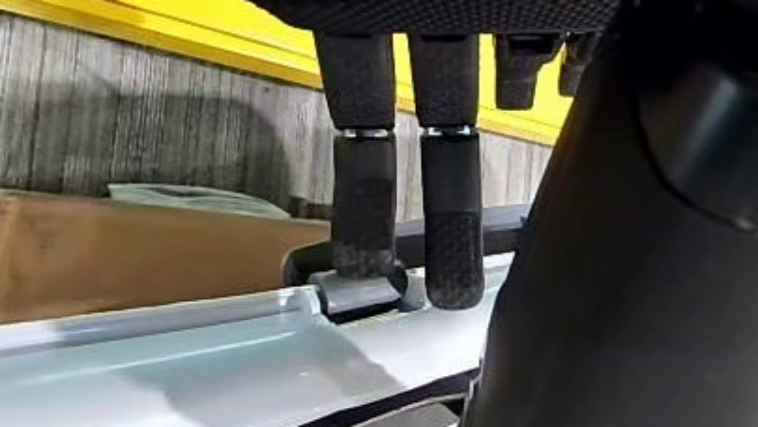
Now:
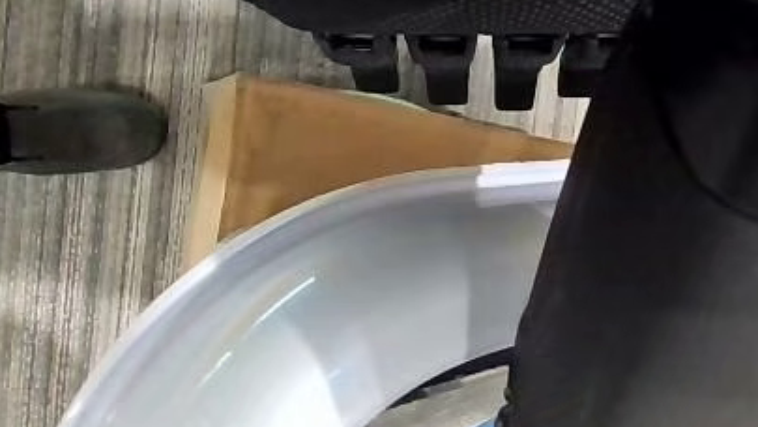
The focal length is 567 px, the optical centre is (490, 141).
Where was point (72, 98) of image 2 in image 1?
out of view
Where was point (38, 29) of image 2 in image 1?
out of view
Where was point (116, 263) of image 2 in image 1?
out of view
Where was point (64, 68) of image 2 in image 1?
out of view
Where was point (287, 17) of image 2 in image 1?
on the gripper
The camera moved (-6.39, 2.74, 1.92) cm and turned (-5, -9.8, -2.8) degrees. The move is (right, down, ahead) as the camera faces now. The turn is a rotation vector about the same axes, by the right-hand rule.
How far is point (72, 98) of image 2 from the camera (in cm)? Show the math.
Match in image 1: out of view, so can't triangulate
Estimated depth ≈ 44.8 cm
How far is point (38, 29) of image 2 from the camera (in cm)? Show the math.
Match in image 1: out of view, so can't triangulate
Estimated depth ≈ 44.1 cm
